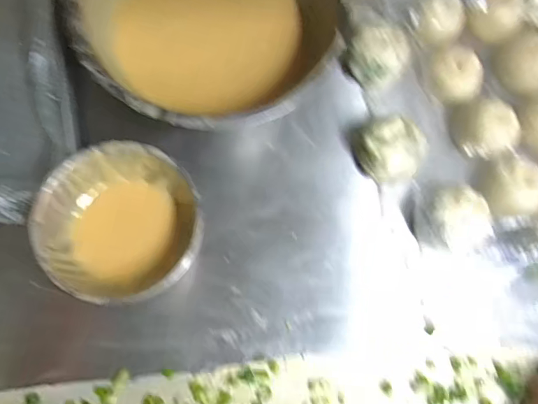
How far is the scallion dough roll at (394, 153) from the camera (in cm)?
55.5
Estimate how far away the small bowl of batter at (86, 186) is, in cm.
49.7
